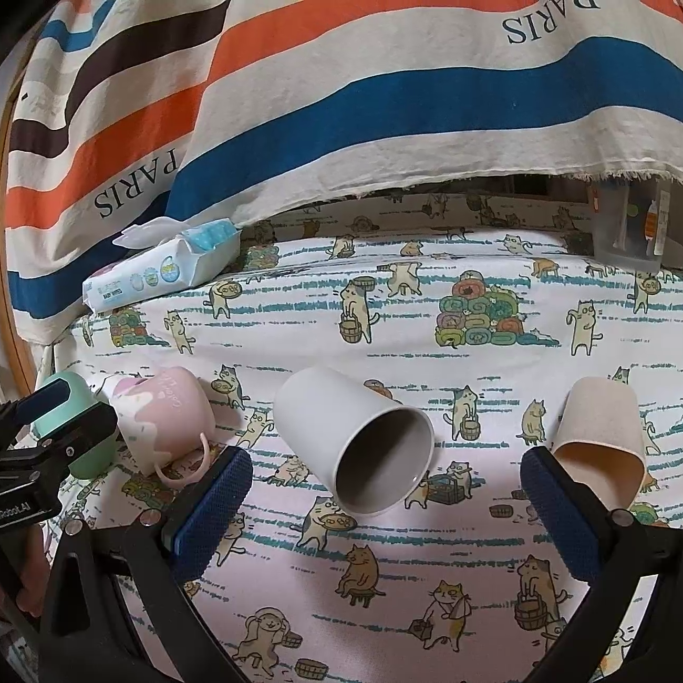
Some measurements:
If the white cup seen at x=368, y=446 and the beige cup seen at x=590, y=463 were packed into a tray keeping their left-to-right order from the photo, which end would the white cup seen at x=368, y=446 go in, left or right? left
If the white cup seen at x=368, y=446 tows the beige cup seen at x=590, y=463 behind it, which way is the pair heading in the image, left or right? left
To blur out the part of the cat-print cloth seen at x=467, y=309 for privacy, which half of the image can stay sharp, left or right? left
